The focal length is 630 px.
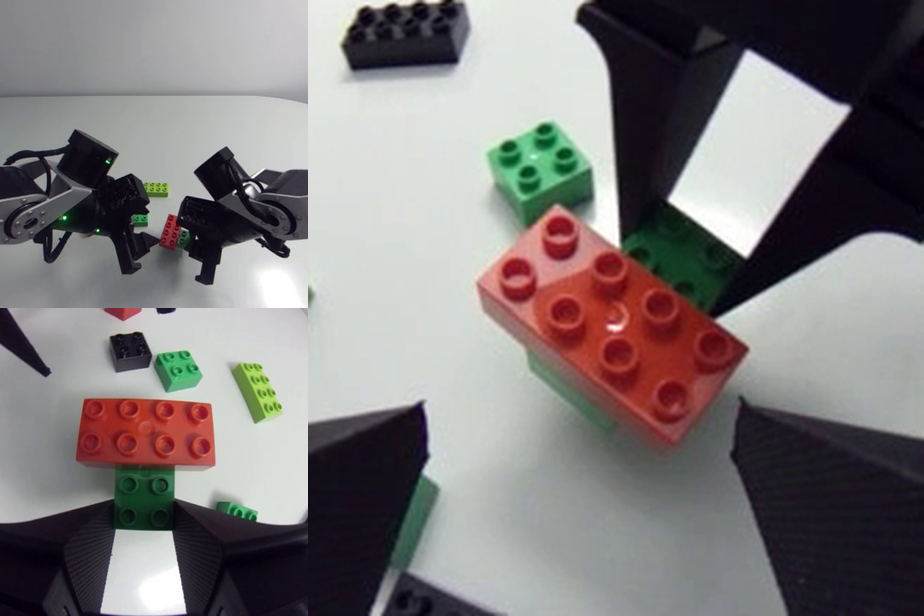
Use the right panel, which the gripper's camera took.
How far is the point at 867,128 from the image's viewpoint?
0.401 feet

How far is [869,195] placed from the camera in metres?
0.13

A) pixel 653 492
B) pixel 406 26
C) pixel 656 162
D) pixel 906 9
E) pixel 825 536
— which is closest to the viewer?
pixel 906 9

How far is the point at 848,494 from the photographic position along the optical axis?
82mm

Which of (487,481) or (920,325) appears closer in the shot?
(487,481)

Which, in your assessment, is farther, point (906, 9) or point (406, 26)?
point (406, 26)

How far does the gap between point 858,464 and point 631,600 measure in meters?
0.12

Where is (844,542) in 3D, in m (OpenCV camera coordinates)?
(0.033, 0.034, 0.082)

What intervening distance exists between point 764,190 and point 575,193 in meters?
0.08

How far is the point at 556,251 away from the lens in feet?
0.51

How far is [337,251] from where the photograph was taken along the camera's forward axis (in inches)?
9.55

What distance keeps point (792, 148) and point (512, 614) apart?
214 millimetres

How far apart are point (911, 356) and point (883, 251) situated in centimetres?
4.6

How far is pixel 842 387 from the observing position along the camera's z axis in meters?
0.21

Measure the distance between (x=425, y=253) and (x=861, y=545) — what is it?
0.20 meters

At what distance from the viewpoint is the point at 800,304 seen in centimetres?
22.6

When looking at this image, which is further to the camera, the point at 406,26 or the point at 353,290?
the point at 406,26

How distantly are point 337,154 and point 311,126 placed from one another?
0.03 m

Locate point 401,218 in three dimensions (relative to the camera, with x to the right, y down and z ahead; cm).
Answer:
(-8.9, -3.7, 25.0)

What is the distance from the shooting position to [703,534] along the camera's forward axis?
189 mm

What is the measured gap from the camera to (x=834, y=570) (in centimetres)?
8.4

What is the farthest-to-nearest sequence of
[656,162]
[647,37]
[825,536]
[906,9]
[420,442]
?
[656,162] > [647,37] > [420,442] > [825,536] > [906,9]

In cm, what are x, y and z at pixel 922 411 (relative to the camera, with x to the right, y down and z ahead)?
(10.9, 3.8, 20.4)
